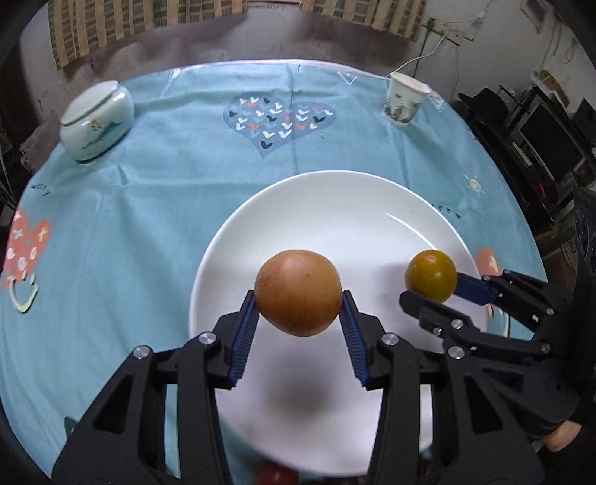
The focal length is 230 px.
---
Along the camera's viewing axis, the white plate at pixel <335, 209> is 8 inches out.
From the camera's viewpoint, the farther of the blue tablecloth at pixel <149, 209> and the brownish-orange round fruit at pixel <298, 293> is the blue tablecloth.
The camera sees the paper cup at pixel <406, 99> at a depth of 11 inches.
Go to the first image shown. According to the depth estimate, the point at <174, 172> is 9 inches from the camera.
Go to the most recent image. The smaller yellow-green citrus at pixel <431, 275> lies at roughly 5 inches from the camera.
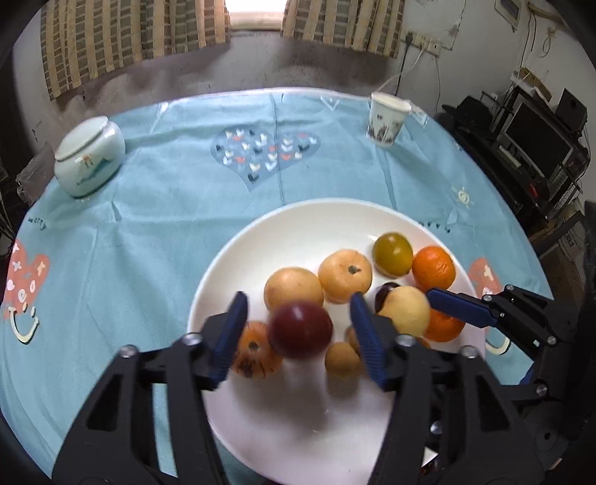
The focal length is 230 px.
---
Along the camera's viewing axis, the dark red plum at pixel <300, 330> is 5 inches out.
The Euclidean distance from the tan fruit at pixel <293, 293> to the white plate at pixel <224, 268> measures 2 inches.
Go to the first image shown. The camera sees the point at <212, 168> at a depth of 9 inches.
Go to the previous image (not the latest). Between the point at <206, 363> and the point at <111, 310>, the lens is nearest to the point at <206, 363>.
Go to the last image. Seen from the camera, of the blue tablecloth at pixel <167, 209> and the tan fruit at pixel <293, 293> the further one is the blue tablecloth.
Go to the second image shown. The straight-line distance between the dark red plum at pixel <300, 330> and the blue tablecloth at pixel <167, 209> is 8 inches.
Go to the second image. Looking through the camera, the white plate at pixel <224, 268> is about 7 inches away.
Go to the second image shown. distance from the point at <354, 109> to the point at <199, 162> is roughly 13 inches
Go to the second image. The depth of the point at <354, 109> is 17 inches.
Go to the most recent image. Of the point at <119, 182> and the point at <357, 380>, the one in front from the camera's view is the point at <357, 380>.
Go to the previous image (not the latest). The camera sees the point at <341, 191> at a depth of 8 inches.
